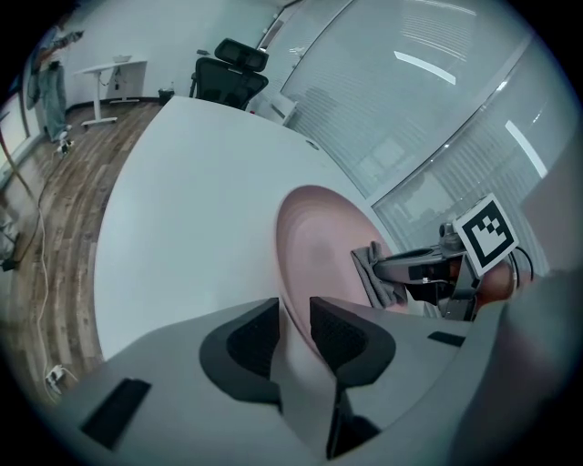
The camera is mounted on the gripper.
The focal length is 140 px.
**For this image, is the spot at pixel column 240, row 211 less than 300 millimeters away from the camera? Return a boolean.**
True

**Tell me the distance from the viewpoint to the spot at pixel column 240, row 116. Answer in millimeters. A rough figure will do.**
312 millimeters

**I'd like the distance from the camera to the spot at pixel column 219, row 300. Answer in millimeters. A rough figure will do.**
91 millimeters

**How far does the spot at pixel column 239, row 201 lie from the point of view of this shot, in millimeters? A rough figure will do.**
153 millimeters

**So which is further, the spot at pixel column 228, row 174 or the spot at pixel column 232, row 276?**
The spot at pixel column 228, row 174

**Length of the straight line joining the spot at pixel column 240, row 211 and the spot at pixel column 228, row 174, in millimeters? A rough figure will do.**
65 millimeters

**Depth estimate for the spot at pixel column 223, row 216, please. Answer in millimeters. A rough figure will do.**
131 millimeters

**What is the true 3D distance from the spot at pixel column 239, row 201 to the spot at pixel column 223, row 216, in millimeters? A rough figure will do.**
30 millimeters

